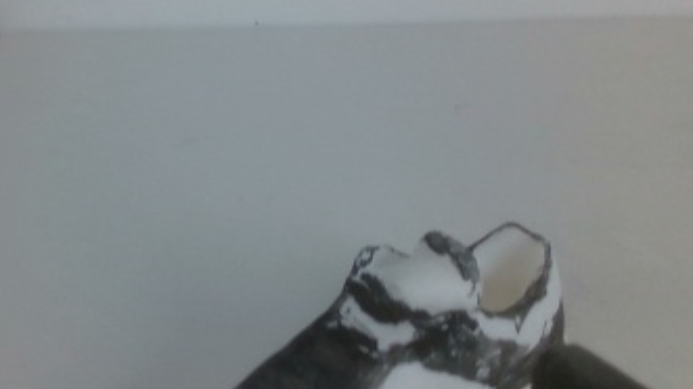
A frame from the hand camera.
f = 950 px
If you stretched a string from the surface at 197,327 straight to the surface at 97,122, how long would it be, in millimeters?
Approx. 198 millimeters.
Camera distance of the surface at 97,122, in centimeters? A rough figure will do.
Approx. 53 centimeters.
